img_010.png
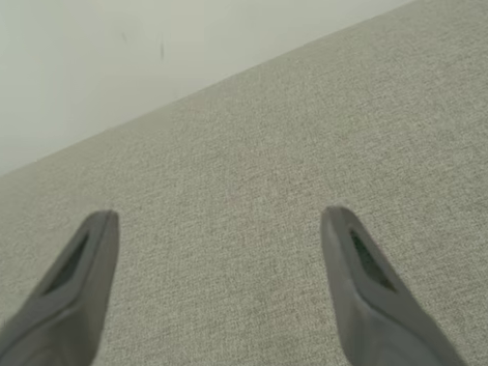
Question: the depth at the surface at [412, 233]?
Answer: Close to 8.7 in.

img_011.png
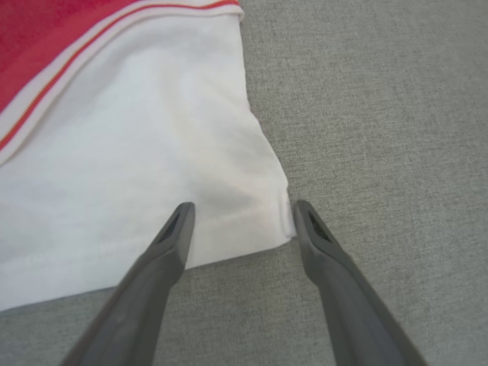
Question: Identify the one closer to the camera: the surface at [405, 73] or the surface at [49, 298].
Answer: Pretty sure it's the surface at [49, 298].

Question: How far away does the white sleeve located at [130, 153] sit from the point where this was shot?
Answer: Its depth is about 4.3 in.

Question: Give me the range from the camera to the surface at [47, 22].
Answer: 4.3 in, roughly.

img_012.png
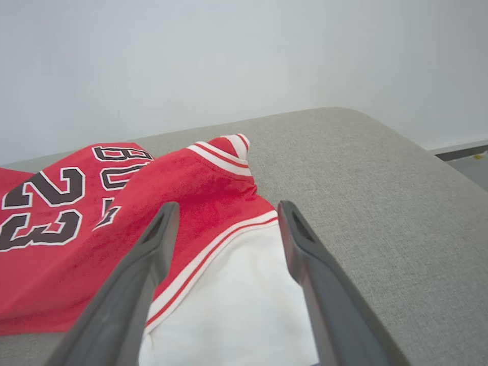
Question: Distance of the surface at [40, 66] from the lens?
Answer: The camera is 20.3 in from the surface at [40, 66].

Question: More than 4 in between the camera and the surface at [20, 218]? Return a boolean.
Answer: True

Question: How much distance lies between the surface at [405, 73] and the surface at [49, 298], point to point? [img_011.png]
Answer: 7.8 in

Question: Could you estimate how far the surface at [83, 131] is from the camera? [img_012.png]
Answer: 23.6 in, roughly.

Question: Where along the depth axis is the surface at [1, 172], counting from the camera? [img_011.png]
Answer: 4.1 in or so.

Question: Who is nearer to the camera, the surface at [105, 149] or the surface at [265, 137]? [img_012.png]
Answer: The surface at [105, 149] is closest.

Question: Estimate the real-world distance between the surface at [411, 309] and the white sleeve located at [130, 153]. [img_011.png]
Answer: Around 5.4 in.

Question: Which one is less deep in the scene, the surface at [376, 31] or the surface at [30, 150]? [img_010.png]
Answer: The surface at [376, 31].

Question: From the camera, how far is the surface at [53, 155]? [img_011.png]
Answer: Looks like 4.3 in.

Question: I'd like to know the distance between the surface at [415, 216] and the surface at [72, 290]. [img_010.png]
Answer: Roughly 6.9 in in a straight line.

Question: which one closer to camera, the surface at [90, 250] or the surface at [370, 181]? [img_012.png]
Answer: Pretty sure it's the surface at [90, 250].

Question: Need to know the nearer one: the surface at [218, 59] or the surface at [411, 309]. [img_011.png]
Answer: The surface at [411, 309] is closer.

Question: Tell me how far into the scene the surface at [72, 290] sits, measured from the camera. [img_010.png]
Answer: 3.5 in.

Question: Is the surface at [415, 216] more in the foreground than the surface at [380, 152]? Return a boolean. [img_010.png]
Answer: True

